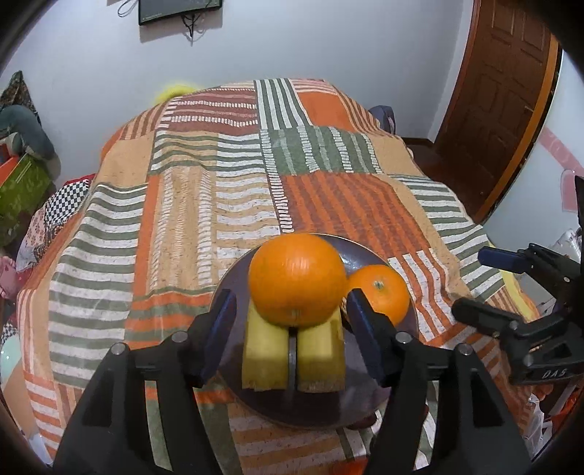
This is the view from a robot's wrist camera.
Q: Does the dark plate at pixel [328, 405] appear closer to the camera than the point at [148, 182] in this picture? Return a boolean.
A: True
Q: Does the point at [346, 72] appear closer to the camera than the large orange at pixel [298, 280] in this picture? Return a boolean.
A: False
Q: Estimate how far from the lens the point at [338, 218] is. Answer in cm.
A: 28.0 centimeters.
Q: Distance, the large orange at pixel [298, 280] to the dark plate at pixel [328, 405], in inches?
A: 4.5 inches.
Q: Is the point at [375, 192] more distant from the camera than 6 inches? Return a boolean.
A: True
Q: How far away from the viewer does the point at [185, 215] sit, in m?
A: 0.255 meters.
